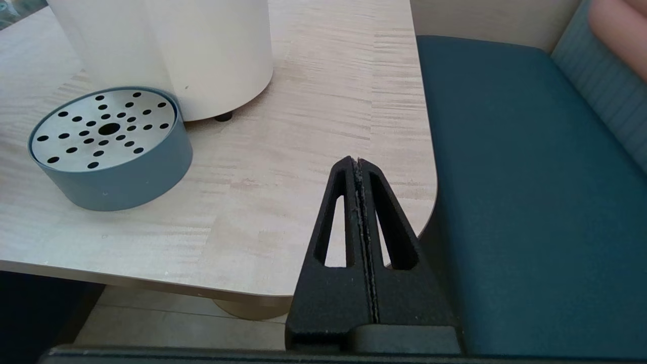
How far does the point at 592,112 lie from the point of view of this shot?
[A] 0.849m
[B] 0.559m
[A] 0.849m
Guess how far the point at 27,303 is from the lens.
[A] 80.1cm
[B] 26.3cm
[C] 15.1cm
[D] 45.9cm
[A] 80.1cm
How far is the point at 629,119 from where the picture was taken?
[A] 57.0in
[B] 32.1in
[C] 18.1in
[B] 32.1in
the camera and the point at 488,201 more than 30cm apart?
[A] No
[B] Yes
[B] Yes
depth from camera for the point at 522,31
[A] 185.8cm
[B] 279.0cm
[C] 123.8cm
[C] 123.8cm
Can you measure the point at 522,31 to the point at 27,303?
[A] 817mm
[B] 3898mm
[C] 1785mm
[C] 1785mm
